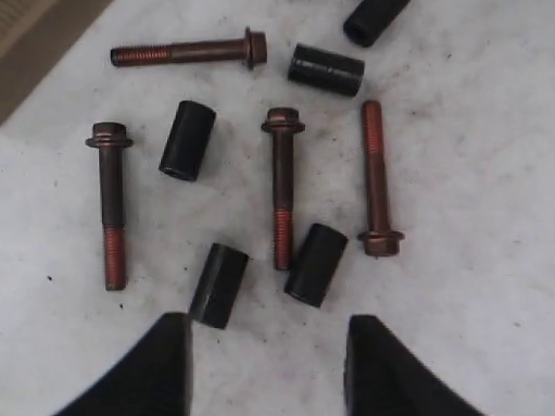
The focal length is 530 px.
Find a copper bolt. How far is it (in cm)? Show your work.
Position in the image: (250, 49)
Endpoints: (115, 48), (266, 48)
Apparent span = 266 − 115 = 151 px
Physical span ≈ 6.7 cm
Depth = focal length × physical span ÷ apparent span = 530 × 6.7 ÷ 151 = 23.5 cm
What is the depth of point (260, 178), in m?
0.239
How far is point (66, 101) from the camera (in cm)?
24.1
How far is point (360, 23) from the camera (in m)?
0.240
